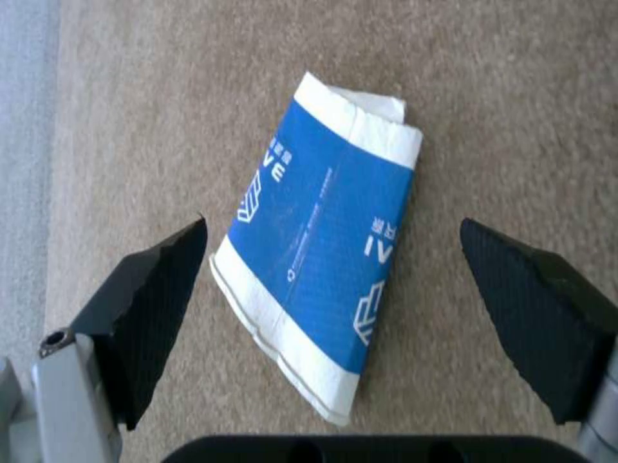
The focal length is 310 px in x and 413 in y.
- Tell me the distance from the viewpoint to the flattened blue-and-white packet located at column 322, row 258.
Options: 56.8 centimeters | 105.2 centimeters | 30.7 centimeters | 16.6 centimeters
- 16.6 centimeters
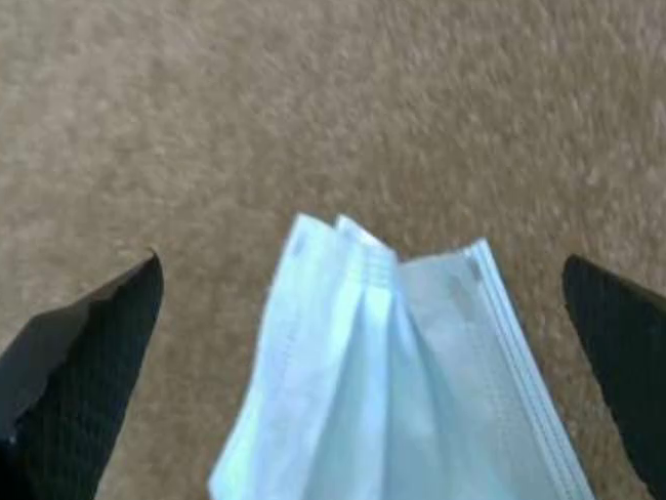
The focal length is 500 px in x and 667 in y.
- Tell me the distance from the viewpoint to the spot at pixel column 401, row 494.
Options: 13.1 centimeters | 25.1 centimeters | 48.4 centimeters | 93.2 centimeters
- 13.1 centimeters
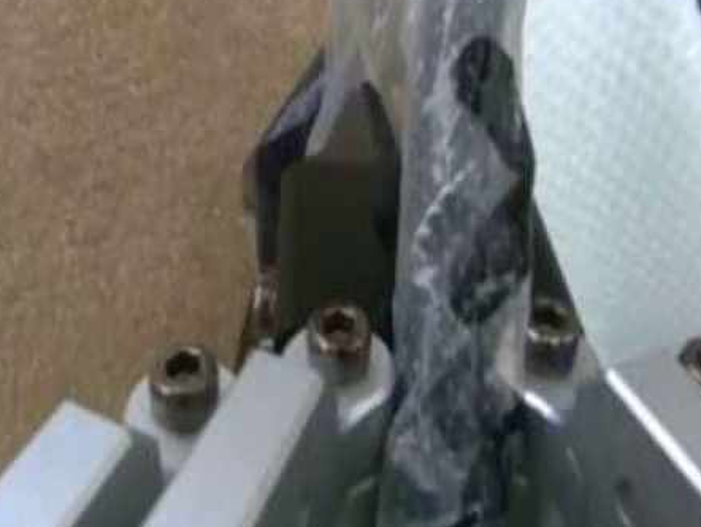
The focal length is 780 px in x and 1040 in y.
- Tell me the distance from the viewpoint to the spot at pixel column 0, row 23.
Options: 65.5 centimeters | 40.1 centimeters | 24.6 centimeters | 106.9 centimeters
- 40.1 centimeters
